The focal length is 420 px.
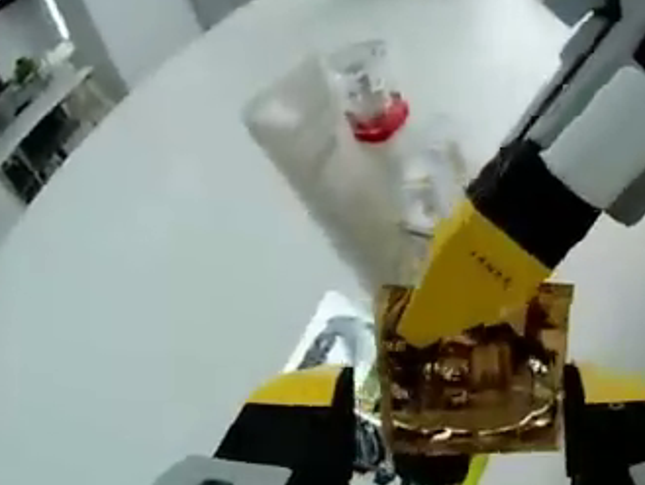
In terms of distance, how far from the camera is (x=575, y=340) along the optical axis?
0.746 feet

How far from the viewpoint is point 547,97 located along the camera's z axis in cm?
11.9

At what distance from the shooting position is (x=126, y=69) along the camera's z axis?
7.566ft

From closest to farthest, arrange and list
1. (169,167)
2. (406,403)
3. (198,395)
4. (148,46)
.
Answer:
(406,403), (198,395), (169,167), (148,46)

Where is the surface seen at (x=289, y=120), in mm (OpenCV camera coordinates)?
(-17, -56, 192)

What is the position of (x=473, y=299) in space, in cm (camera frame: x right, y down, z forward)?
(3.9, 1.6, 10.4)

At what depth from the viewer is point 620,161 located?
0.072 metres

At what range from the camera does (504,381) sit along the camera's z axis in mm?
116

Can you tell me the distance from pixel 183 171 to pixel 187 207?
0.089 metres

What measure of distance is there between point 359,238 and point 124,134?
756 millimetres

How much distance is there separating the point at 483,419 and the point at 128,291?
0.439 m

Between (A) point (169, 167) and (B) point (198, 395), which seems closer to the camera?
(B) point (198, 395)

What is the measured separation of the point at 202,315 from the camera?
1.255ft

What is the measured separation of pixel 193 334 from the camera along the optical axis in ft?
1.221

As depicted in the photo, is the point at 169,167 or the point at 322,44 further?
the point at 322,44

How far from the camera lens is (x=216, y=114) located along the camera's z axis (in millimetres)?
652

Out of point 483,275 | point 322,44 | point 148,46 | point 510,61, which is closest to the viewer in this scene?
point 483,275

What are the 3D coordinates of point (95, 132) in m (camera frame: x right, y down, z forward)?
(-0.610, -0.248, 0.936)

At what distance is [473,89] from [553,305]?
390 mm

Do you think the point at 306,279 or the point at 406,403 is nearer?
the point at 406,403

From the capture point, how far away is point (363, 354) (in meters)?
0.287

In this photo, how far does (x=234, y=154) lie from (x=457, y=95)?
0.299 m

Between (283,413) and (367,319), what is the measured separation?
22.1 centimetres
